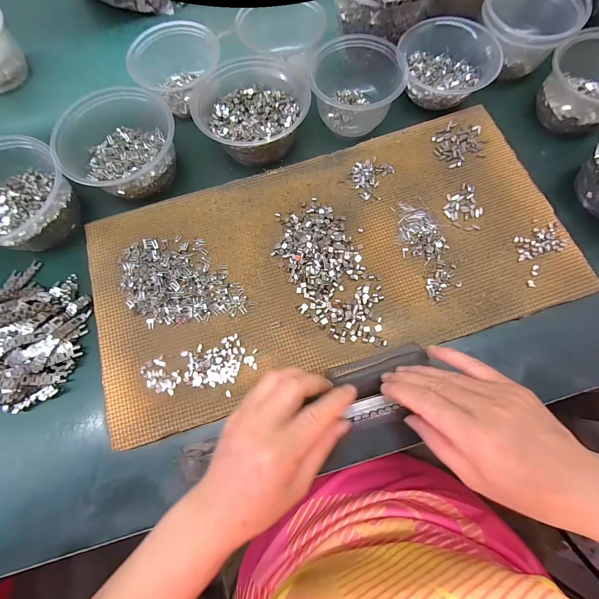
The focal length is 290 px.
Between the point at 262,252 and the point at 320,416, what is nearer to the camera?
the point at 320,416

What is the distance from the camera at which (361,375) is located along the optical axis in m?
0.284

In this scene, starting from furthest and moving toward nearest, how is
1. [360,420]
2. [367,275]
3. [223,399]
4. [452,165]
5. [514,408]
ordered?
[452,165], [367,275], [223,399], [360,420], [514,408]

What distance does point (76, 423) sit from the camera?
0.969ft

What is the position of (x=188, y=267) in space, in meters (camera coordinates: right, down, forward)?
(-0.126, -0.036, 0.325)

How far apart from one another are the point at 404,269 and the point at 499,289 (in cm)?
10.1

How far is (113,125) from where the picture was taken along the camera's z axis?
1.191ft

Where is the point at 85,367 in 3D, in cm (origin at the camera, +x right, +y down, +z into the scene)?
(-23.1, 7.4, 31.0)

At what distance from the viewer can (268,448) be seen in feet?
0.644

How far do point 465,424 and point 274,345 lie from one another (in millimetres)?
179

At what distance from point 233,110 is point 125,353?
0.319 meters

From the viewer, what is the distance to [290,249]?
324 mm

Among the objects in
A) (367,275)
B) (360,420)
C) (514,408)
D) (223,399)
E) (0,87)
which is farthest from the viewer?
(0,87)

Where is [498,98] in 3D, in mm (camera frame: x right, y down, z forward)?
(274, -276, 395)

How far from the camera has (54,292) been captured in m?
0.326

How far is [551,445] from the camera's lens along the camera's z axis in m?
0.186

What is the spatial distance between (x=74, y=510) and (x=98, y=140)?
0.409m

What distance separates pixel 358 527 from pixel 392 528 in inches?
1.19

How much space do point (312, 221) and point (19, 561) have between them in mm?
431

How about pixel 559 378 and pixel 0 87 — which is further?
pixel 0 87

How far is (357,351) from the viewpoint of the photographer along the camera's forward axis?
11.64 inches

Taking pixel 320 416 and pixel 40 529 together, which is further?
pixel 40 529

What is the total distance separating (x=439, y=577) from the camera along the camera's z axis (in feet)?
0.623
